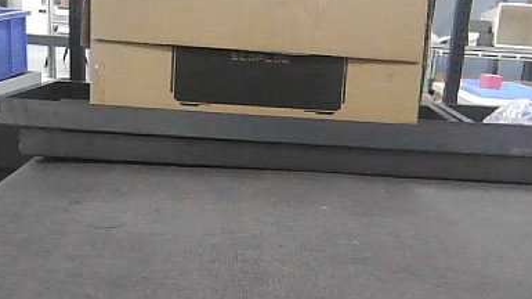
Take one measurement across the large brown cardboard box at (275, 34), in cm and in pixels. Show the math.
Actual size ≈ 45.2 cm
Opposite edges: (87, 22), (424, 44)
Size in the image = √((424 - 87)² + (44 - 22)²) = 338 px
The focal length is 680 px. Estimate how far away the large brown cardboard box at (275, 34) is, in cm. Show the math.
Distance from the camera = focal length · actual size / size in the image = 680 · 45.2 / 338 = 90.9 cm
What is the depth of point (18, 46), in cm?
168.6
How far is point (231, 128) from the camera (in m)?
0.915
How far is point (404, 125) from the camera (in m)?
0.924
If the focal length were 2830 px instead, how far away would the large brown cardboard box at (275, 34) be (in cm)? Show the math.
Distance from the camera = focal length · actual size / size in the image = 2830 · 45.2 / 338 = 378.4 cm
